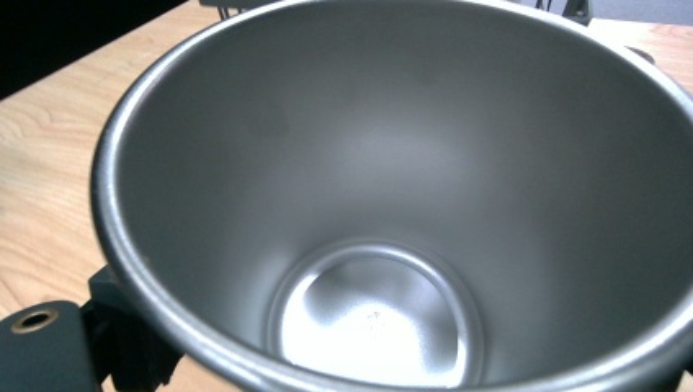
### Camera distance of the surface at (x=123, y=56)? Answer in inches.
16.6 in.

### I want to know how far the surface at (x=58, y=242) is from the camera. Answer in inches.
9.1 in.

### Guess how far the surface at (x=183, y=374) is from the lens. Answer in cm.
16.8 cm.

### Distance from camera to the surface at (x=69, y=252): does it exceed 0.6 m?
No.

